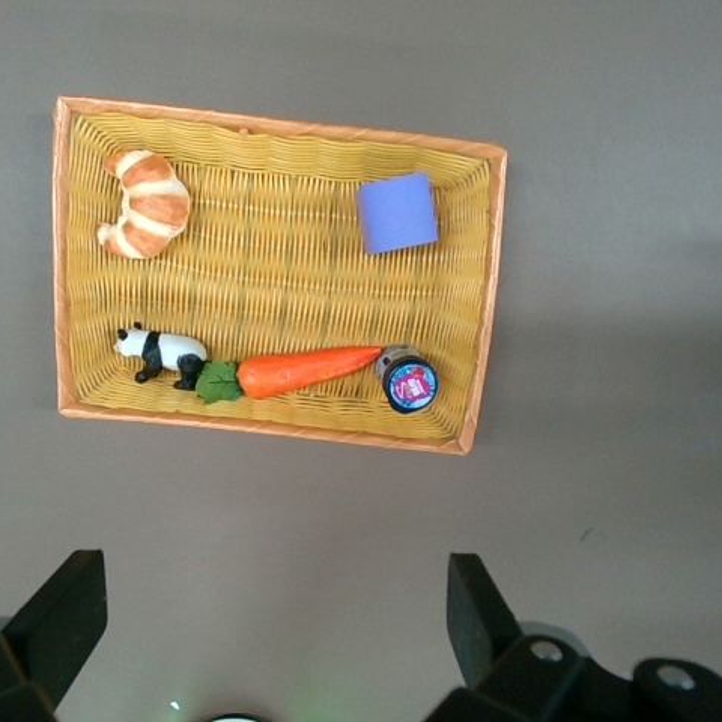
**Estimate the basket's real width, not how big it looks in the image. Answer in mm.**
Approximately 279 millimetres.

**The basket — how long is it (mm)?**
About 396 millimetres, I think.

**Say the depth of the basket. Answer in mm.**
Its depth is about 582 millimetres.

